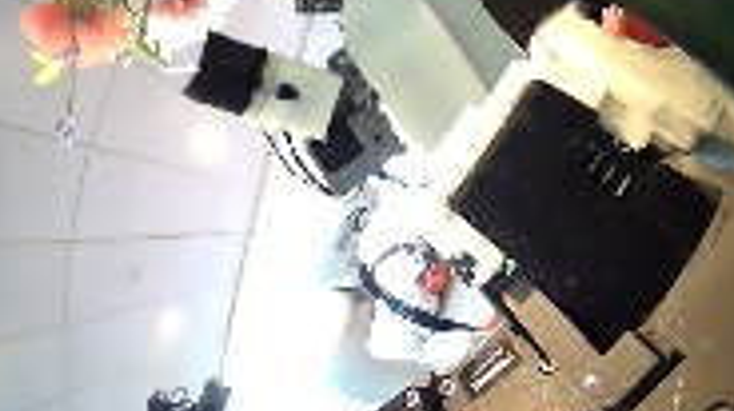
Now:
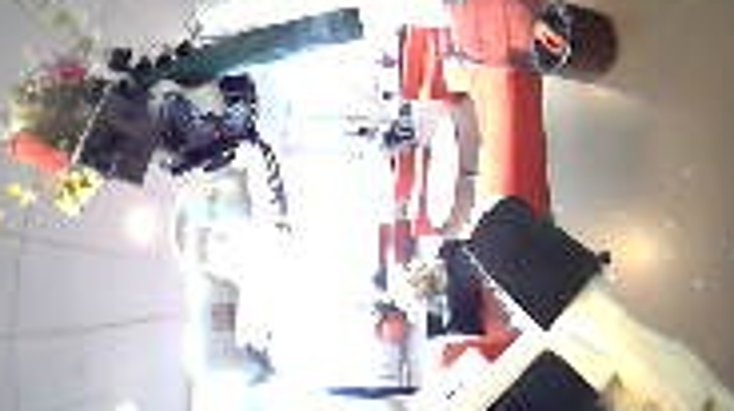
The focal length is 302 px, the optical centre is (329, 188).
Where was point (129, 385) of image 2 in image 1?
[187, 290]
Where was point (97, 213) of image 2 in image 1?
[168, 124]
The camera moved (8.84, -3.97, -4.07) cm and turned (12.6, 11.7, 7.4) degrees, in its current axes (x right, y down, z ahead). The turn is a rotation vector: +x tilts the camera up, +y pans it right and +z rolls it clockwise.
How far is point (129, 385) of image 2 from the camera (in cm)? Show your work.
Match in image 1: (187, 290)
Lens distortion: too large to triangulate
Depth by eye ~ 178.6 cm
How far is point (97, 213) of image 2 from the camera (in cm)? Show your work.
Match in image 1: (168, 124)
Lens distortion: too large to triangulate
Depth by eye ~ 174.2 cm
